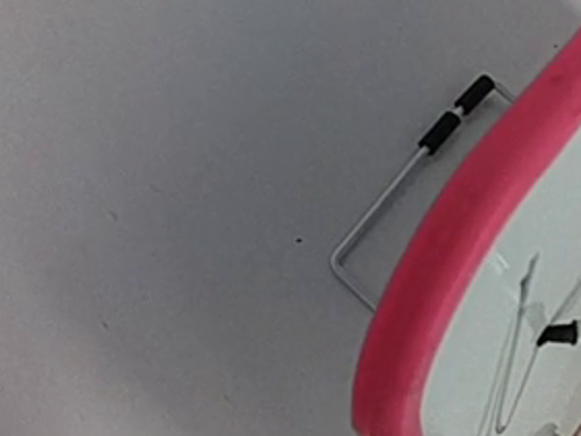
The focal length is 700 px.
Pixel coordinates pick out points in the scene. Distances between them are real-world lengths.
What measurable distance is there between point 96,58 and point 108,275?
0.407ft

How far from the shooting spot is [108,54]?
37.9cm

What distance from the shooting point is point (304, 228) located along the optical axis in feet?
1.169

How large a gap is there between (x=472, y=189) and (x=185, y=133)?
1.028ft

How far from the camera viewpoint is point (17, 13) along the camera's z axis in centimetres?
38.1

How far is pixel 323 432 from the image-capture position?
319mm

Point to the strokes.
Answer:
(513, 354)

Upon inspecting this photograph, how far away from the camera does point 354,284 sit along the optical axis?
348mm

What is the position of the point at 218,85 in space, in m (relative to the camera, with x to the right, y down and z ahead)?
(-0.040, -0.071, 0.380)

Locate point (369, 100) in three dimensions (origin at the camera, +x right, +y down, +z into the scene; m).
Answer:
(0.044, -0.066, 0.390)

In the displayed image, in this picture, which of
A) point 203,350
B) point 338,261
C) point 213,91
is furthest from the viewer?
point 213,91

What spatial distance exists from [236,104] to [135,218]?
0.276 ft

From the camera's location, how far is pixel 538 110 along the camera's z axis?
6.8cm

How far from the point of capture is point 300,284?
13.59 inches

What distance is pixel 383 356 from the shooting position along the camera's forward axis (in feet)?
0.223

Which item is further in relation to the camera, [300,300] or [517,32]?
[517,32]

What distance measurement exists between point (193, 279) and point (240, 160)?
0.069 meters
